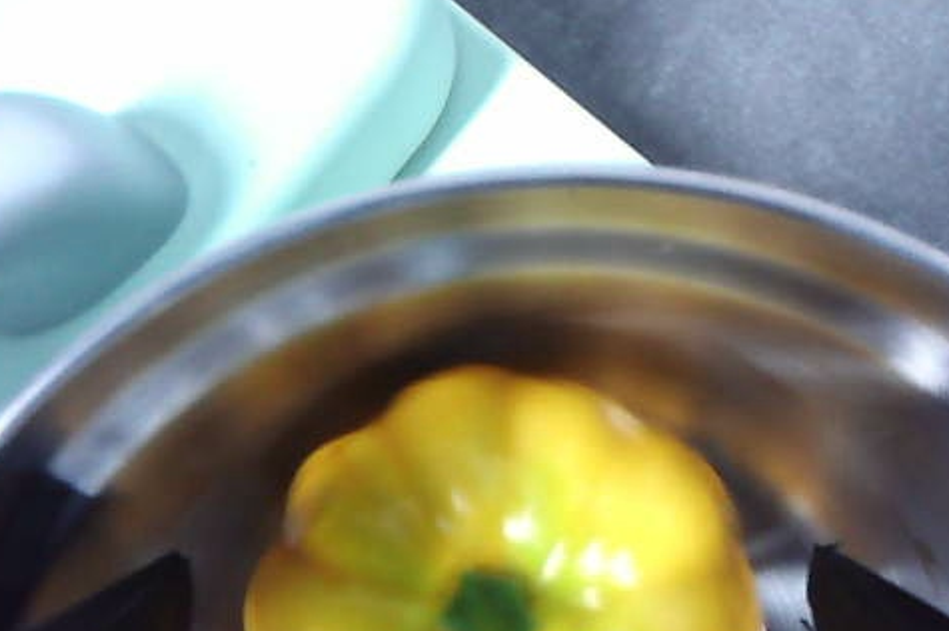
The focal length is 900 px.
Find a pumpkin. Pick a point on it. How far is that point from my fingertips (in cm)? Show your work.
Where the fingertips would meet: pixel (506, 580), depth ~ 12.3 cm
Pumpkin: pixel (504, 614), depth ~ 11.8 cm
Ahead = object depth - fingertip depth = 11.8 - 12.3 = -0.5 cm
Right of the fingertips ~ 0.0 cm
Down from the fingertips ~ 0.3 cm
Distance = sqrt(ahead**2 + right**2 + down**2) = sqrt((-0.5)**2 + 0.0**2 + 0.3**2) = 0.6 cm
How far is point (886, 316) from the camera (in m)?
0.097
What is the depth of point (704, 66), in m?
0.237
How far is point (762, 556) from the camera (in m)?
0.144
